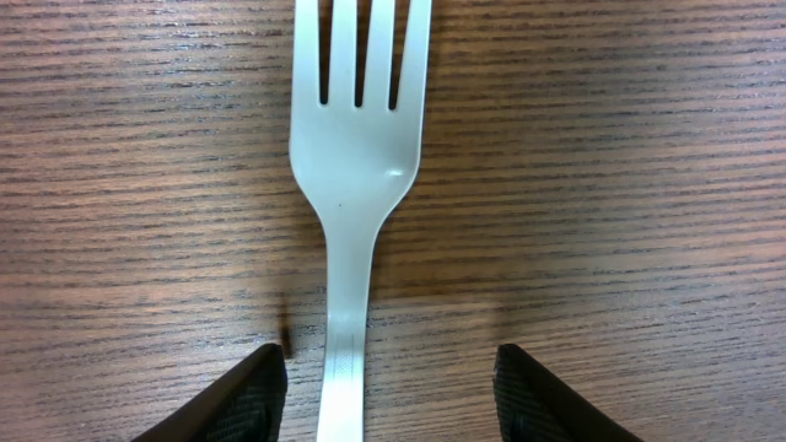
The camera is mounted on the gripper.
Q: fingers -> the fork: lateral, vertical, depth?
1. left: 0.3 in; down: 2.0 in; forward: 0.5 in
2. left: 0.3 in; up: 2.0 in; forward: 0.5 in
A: 2.
